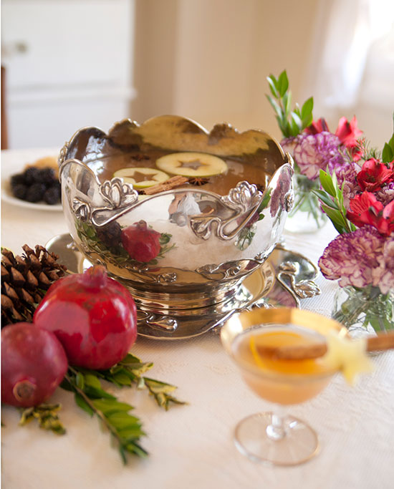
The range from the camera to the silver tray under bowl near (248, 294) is 1016 mm.
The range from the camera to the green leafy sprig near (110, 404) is 809 mm.
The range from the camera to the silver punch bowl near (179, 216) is 892 mm.
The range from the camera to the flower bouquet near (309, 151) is 1153 mm.
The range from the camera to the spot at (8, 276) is 902 mm.
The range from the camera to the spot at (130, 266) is 927 mm.
